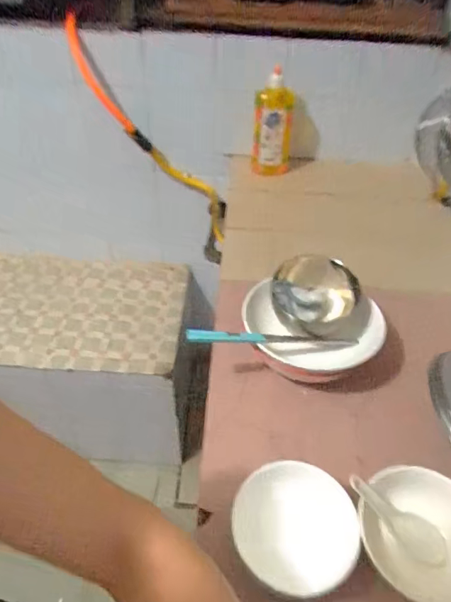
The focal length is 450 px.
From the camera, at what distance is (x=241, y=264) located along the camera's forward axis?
1325 millimetres

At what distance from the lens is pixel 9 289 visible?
1.207 meters

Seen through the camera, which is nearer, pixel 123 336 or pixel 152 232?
pixel 123 336

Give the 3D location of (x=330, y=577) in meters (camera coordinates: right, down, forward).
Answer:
(0.090, 0.235, 0.381)

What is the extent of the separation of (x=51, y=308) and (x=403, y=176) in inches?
35.49

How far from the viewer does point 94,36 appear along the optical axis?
865 mm

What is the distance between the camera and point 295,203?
3.455 feet

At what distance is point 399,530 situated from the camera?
1.435ft

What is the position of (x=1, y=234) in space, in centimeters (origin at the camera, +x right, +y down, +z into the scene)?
(-61.6, -18.3, 123.1)

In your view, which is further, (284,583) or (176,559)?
(284,583)

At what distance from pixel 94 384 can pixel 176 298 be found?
13.92 inches

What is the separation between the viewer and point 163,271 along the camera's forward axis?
1.292 metres

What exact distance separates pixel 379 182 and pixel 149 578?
906 mm

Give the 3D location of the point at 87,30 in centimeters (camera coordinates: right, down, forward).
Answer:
(-27.9, -54.6, 90.8)

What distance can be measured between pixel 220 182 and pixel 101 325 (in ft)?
1.515

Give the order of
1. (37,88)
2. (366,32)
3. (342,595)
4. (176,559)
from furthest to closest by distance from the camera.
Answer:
(37,88)
(366,32)
(342,595)
(176,559)

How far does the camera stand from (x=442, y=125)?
0.805m

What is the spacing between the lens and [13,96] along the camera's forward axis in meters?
1.052

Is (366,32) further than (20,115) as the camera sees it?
No

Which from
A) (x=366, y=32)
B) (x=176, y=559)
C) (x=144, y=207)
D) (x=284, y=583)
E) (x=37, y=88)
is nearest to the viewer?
(x=176, y=559)

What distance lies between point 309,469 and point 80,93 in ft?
2.758

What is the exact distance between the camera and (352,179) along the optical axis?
0.971 m
